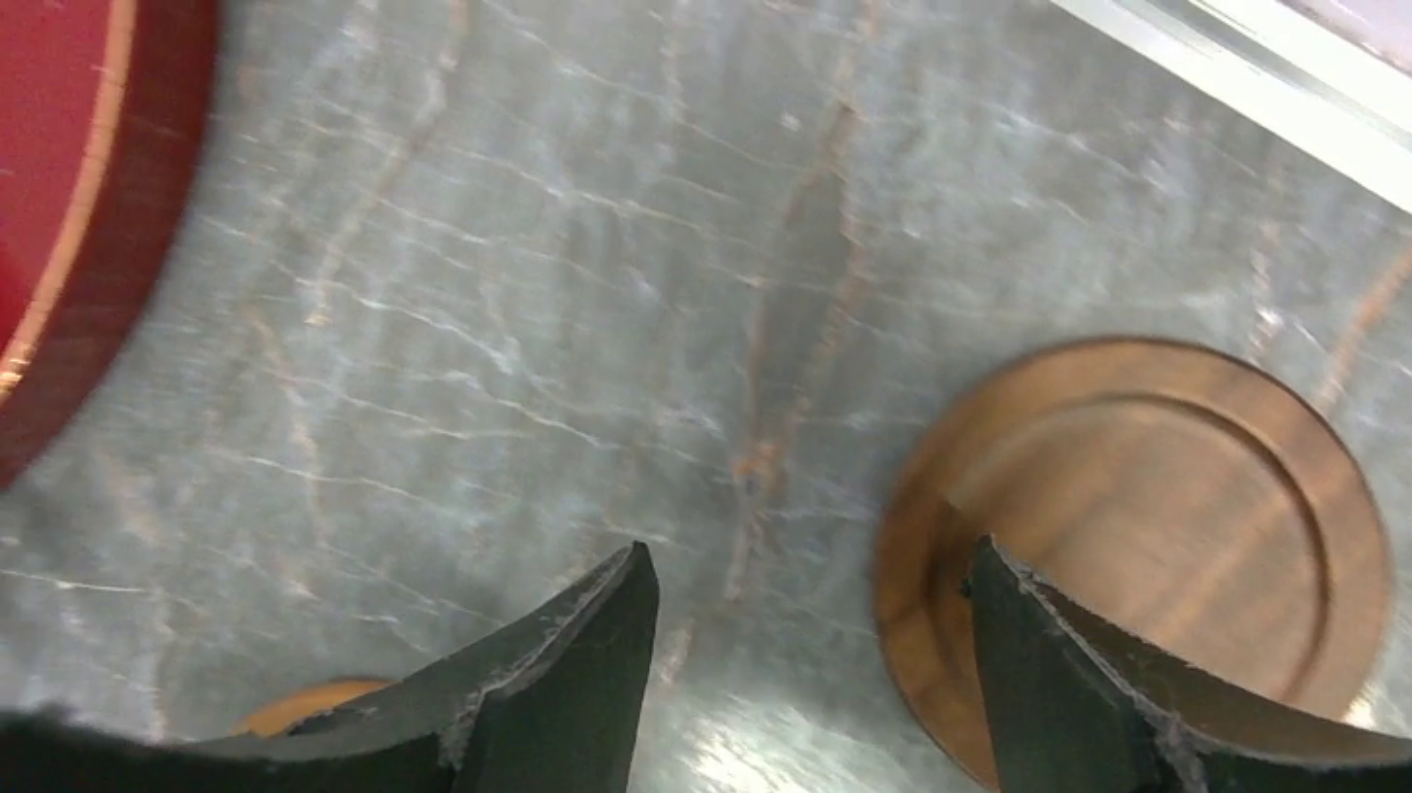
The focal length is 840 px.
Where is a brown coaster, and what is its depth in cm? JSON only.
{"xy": [1154, 475], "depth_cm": 14.9}
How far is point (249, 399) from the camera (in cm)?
18.0
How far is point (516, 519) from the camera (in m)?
0.17
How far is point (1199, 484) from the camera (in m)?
0.15
